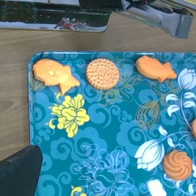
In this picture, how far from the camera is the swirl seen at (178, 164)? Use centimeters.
Close to 37.8cm.
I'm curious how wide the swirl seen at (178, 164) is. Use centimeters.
Approximately 4.1cm.
